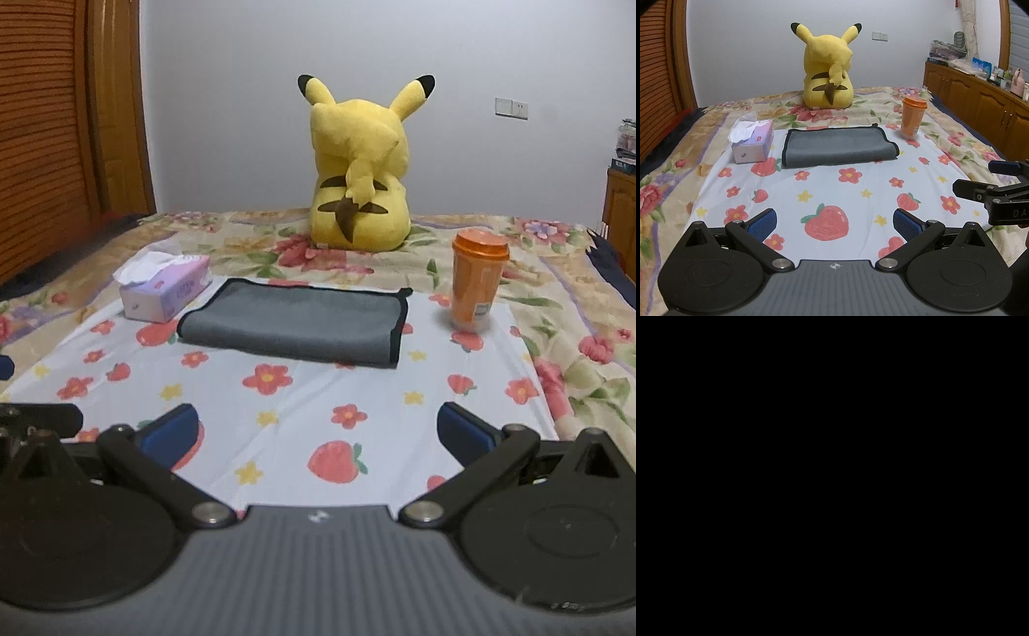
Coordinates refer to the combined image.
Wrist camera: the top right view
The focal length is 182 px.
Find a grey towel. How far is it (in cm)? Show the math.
Position in the image: (838, 147)
Edge pixels: (783, 149), (893, 142)
Apparent size = sqrt((893 - 783)^2 + (149 - 142)^2) = 110 px
Physical size ≈ 30.2 cm
Distance = focal length * physical size / apparent size = 182 * 30.2 / 110 = 50.0 cm
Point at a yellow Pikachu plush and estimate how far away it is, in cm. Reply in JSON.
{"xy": [828, 70], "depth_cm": 70.1}
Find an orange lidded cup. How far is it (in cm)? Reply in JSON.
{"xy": [912, 117], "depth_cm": 51.0}
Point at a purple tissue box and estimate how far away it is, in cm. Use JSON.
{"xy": [753, 141], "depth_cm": 41.7}
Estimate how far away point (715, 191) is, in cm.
34.6
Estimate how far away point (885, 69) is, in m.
1.658
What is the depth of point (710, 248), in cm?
5.8
